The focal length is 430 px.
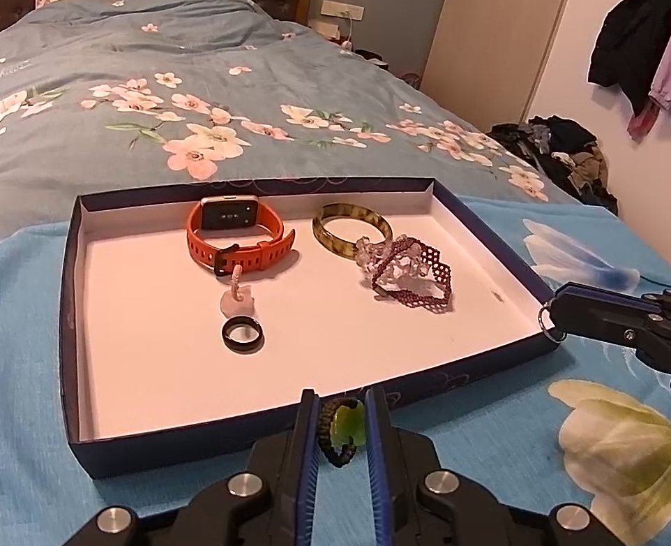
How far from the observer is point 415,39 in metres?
2.376

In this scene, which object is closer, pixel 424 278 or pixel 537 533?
pixel 537 533

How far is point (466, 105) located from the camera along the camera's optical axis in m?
2.241

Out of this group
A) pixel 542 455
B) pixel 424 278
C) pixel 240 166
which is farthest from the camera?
pixel 240 166

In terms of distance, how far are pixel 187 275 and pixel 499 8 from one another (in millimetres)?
2358

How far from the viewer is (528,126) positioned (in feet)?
5.307

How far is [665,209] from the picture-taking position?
1281mm

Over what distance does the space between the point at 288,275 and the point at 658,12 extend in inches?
67.23

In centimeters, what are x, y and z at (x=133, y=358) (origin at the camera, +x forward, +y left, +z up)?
(20.0, 10.4, -4.3)

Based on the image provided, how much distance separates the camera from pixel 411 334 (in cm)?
25.9

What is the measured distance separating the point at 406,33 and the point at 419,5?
0.208 meters

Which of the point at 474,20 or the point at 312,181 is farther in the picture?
the point at 474,20

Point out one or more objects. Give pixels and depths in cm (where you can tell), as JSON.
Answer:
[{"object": "bangle", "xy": [351, 230]}, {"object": "thin silver ring", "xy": [546, 324]}, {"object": "purple beaded bracelet", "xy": [409, 275]}, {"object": "orange watch", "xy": [238, 240]}, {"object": "dark blue tray", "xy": [70, 331], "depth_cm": 17.5}, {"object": "green stone charm", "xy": [346, 426], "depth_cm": 12.0}]

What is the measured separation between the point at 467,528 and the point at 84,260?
0.874ft

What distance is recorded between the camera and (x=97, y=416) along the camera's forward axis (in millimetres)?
169

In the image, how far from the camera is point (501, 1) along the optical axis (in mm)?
1839

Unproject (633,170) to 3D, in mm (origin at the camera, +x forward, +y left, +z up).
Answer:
(1389, -1194, 428)

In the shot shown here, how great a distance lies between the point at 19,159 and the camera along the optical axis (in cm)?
40.6
